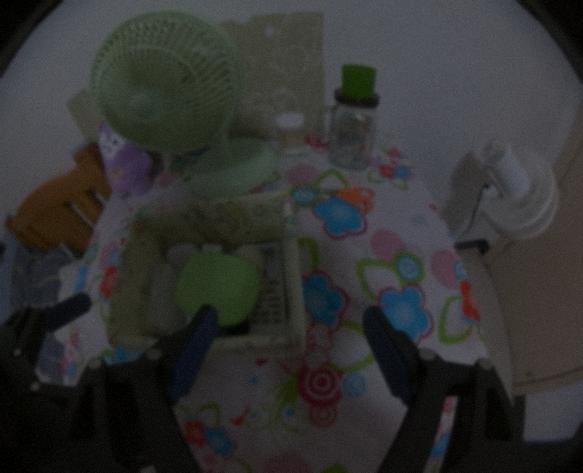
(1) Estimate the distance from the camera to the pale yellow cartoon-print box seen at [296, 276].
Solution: Approximately 17.9 cm.
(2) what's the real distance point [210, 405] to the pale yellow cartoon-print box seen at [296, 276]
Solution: Around 19.0 cm.
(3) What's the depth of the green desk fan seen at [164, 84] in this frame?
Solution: Approximately 15.3 cm.
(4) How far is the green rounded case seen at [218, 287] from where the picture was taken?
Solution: About 21.3 cm from the camera.
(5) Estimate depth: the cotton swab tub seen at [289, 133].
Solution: I'd say 37.1 cm.
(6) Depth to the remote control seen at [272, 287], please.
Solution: The depth is 24.8 cm.
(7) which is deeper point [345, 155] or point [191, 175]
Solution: Point [191, 175] sits farther back.
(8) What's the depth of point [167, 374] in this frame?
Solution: The camera is 6.3 cm from point [167, 374].
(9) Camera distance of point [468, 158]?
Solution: Point [468, 158] sits about 49.1 cm away.
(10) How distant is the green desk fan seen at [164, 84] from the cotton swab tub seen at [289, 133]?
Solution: 25.6 cm
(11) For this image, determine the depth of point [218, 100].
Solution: 19.7 cm or so.
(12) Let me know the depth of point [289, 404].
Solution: 20.3 cm, roughly.
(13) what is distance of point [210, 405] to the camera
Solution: About 20.4 cm.
